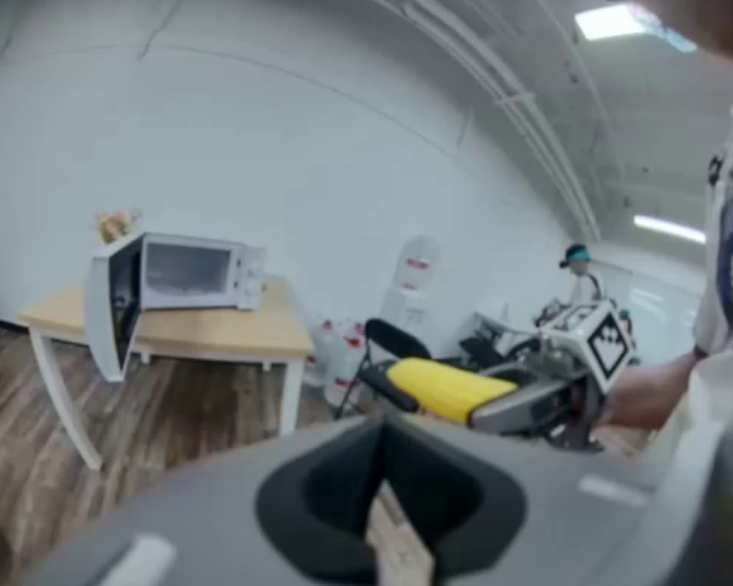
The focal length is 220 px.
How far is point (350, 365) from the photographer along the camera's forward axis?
143.1 centimetres

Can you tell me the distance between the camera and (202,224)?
1.238 meters

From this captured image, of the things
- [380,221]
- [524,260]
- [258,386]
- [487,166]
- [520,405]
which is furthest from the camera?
[524,260]

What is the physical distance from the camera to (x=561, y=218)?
2998mm

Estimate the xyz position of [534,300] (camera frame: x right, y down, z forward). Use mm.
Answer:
(2814, 98, 3184)

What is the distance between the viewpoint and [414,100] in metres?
1.536

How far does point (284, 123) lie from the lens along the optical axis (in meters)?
1.253

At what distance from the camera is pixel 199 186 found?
45.85 inches

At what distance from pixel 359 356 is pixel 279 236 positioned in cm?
97.1

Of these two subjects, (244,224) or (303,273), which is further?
(303,273)

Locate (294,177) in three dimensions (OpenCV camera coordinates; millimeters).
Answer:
(-484, -775, 1390)

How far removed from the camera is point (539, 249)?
9.349ft

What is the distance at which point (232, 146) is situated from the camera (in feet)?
3.849

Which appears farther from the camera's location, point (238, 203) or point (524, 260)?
point (524, 260)

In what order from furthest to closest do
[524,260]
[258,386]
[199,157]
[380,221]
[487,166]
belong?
[524,260]
[487,166]
[380,221]
[258,386]
[199,157]

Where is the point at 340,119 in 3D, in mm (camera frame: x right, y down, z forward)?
(-197, -1237, 1382)

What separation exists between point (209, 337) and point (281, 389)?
3.566 ft

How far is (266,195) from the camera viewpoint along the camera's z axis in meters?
1.351

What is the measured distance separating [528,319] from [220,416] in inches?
162.73

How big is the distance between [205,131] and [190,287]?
112.9 cm

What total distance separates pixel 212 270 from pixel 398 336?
33.72 inches

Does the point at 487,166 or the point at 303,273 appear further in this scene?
the point at 487,166

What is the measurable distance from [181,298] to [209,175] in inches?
38.46
